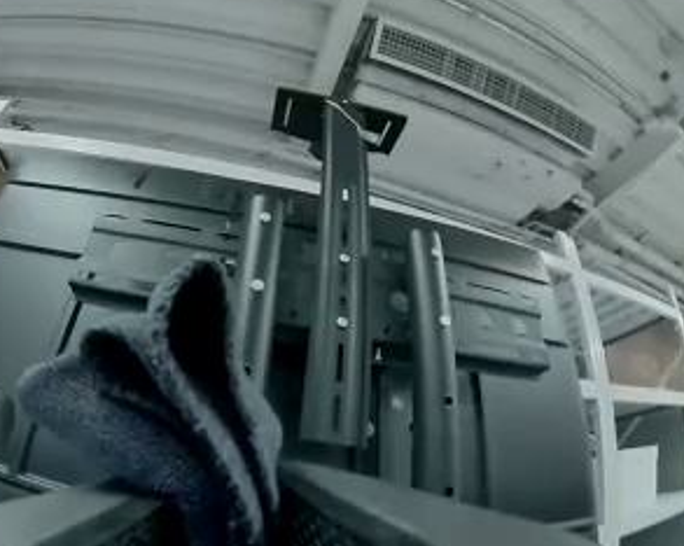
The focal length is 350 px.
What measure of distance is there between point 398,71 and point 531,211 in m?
1.138

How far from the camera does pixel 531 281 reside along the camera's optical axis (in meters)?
0.751

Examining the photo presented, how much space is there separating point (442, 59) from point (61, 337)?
63.88 inches

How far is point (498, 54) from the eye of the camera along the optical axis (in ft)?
5.171

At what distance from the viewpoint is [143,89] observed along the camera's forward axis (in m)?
1.641

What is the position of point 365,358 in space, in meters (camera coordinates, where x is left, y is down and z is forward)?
(-0.029, 0.097, 0.407)

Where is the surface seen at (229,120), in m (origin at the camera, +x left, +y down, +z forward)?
(0.601, -0.892, 1.873)

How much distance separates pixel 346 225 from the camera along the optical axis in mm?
498

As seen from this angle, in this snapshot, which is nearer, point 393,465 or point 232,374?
point 232,374

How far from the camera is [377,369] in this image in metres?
0.439

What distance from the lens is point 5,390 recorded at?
0.968 feet

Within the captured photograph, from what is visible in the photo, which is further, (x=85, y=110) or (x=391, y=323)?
(x=85, y=110)

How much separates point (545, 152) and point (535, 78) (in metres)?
0.373

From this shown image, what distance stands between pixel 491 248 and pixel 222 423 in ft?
2.561

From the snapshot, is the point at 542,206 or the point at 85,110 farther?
the point at 542,206

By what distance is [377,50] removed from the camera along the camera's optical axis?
131.5 cm

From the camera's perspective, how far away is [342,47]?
1399 mm
